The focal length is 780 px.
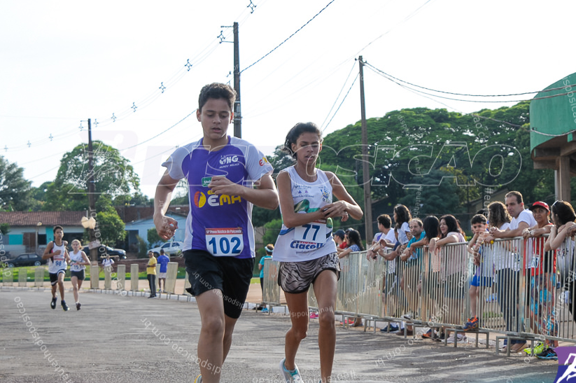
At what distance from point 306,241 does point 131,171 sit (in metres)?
55.8

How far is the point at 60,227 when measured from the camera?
1853cm

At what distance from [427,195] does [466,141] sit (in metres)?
10.9

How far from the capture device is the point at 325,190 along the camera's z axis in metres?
5.57

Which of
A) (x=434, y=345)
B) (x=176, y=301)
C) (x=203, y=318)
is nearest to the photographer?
(x=203, y=318)

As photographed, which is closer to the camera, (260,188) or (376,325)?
(260,188)

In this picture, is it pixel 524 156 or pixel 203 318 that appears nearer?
pixel 203 318

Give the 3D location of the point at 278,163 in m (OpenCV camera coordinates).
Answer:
(-0.60, -1.83, 51.11)

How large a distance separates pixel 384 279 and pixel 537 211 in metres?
4.03

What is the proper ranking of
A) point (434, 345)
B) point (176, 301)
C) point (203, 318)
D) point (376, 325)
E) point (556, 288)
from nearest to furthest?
point (203, 318)
point (556, 288)
point (434, 345)
point (376, 325)
point (176, 301)

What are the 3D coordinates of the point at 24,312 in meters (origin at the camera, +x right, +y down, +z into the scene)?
(-6.34, 2.91, 18.87)

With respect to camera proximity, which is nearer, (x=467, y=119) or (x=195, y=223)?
(x=195, y=223)

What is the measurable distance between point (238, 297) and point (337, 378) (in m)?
1.95

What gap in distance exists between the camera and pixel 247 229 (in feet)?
16.0

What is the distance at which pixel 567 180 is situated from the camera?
1230 inches

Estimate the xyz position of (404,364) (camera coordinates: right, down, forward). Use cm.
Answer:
(116, 171, 774)

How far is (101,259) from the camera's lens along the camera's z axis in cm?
6201

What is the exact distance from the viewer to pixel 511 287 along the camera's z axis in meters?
9.46

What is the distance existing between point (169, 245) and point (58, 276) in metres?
46.4

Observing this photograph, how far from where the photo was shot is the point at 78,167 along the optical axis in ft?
248

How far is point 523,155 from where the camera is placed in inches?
2318

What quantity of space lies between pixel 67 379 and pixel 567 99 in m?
24.0

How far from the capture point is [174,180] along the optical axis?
5122 millimetres
